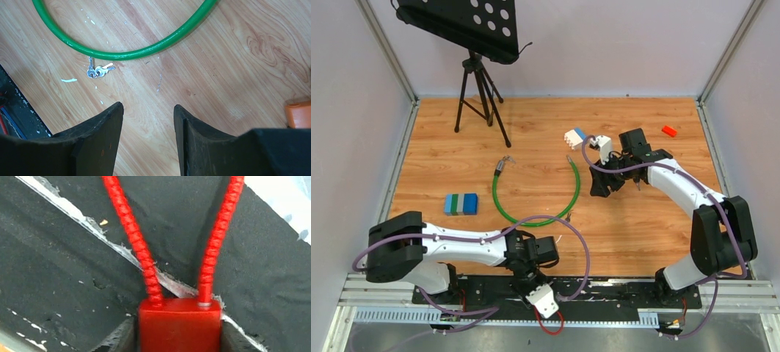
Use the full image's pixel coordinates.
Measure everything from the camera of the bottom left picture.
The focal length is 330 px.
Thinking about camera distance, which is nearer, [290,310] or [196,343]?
[196,343]

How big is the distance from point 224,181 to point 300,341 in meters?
0.086

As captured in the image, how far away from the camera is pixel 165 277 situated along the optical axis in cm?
14.5

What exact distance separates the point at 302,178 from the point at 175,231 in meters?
0.057

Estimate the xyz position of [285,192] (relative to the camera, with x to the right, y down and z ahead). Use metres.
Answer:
(0.055, -0.030, 0.137)

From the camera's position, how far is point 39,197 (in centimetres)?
13.6

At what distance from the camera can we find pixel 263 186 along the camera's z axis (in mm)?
136

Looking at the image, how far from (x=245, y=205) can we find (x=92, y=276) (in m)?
0.072

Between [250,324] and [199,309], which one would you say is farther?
[250,324]

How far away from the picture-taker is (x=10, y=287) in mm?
146

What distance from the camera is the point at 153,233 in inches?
5.49

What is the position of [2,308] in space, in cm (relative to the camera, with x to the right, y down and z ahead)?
(-6.8, 2.0, 14.9)

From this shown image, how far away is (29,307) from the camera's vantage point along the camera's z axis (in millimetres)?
149

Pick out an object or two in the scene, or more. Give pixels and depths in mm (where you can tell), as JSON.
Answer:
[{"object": "red cable shackle", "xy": [115, 194]}, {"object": "small red padlock", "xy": [179, 347], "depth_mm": 132}]

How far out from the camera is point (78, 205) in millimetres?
136

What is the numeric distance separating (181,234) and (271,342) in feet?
0.230

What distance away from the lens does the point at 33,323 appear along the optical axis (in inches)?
5.95
